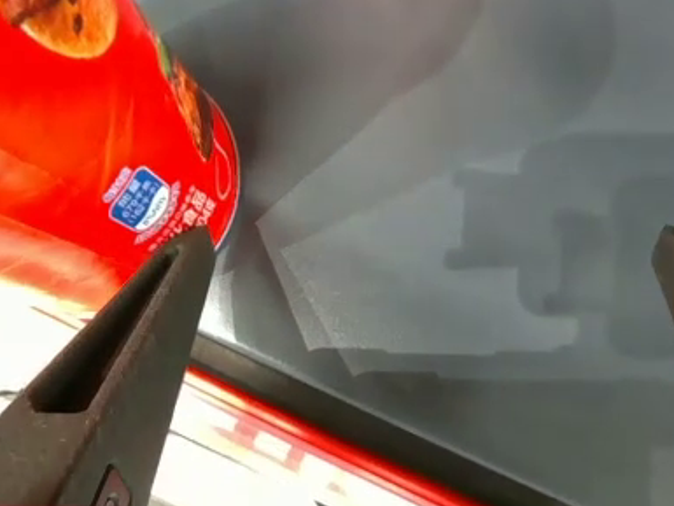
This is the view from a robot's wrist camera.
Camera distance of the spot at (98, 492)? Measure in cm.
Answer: 7.8 centimeters
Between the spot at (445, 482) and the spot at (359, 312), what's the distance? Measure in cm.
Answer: 4.5 centimeters
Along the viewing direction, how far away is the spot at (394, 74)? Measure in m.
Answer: 0.161 meters
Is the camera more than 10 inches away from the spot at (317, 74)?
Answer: no
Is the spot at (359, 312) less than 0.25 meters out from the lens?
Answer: yes
